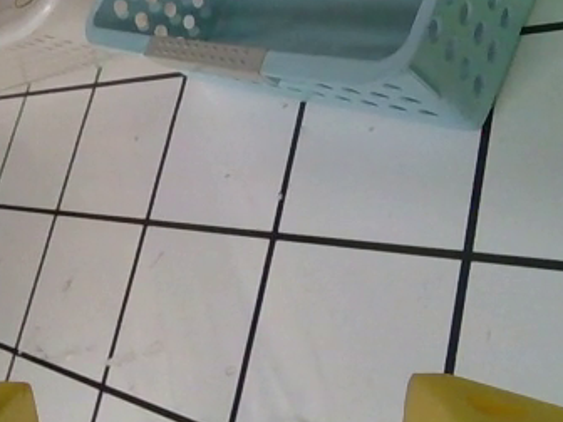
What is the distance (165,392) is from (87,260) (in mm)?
116

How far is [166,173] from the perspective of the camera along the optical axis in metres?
0.403

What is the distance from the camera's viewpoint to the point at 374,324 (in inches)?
11.56

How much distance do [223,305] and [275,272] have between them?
0.035 m

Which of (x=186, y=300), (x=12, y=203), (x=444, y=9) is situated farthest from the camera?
(x=12, y=203)

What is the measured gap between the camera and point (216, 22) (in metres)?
0.406

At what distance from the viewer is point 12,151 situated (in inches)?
20.81

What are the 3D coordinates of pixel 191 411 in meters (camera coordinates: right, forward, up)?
(-0.046, 0.339, -0.101)

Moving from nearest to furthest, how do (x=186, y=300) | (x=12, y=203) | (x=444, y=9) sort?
1. (x=444, y=9)
2. (x=186, y=300)
3. (x=12, y=203)

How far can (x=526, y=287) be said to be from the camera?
262 mm

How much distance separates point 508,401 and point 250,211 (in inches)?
10.77

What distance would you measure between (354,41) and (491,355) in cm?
16.7

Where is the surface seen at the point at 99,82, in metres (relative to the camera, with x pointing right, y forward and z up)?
(-0.135, 0.477, 0.095)

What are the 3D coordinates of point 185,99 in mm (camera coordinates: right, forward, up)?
(-61, 412, 71)

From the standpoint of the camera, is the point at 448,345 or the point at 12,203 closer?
the point at 448,345

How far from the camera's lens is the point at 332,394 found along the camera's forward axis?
0.972ft

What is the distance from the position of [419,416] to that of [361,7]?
28.7 cm

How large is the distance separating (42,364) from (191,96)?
0.199m

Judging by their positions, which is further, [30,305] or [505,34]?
[30,305]

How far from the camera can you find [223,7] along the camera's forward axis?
406 millimetres

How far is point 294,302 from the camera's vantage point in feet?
1.054

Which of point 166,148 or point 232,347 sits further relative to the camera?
point 166,148

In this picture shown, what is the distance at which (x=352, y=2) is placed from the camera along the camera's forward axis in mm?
349
